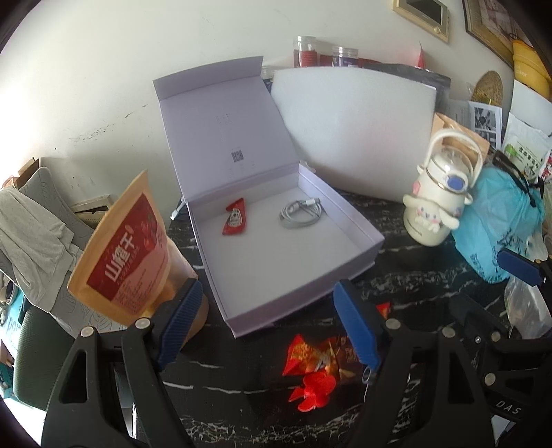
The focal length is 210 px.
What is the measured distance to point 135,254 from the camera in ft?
0.521

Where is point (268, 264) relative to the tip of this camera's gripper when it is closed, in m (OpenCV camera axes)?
(0.000, 0.028, 0.173)

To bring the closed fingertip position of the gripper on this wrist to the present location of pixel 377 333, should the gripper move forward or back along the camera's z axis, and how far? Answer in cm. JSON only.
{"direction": "back", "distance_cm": 6.4}

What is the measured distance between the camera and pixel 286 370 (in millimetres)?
169

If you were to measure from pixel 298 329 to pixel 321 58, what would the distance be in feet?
1.841

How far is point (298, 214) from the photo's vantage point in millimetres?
369

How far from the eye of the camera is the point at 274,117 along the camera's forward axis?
382 mm

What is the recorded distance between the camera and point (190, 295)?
0.316 feet

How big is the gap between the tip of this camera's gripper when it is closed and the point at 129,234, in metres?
0.128

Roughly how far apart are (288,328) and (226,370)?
3.68 inches

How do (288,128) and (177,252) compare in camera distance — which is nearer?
(177,252)

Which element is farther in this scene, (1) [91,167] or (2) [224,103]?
(1) [91,167]

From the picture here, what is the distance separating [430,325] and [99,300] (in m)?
0.372

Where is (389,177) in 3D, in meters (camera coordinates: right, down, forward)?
(0.231, -0.083, 0.353)

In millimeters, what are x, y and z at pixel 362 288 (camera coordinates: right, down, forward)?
(128, 93, 262)

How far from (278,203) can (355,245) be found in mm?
160

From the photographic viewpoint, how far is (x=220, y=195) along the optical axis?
360 millimetres

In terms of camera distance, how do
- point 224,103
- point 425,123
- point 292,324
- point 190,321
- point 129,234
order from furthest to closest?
point 224,103 → point 425,123 → point 292,324 → point 129,234 → point 190,321

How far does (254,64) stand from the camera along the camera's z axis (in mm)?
348

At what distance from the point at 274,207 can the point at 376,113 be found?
25.7 centimetres

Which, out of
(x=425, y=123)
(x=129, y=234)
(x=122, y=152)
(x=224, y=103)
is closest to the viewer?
(x=129, y=234)

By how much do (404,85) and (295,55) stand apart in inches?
10.87

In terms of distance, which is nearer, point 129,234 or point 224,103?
point 129,234

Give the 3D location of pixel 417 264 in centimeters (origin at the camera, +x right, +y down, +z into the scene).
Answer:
(23.8, 6.9, 27.3)

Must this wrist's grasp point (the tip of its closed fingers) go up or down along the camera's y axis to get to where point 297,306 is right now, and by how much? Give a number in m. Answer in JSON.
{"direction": "down", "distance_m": 0.071}

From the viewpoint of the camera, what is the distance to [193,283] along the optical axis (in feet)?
0.343

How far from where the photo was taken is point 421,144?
0.980ft
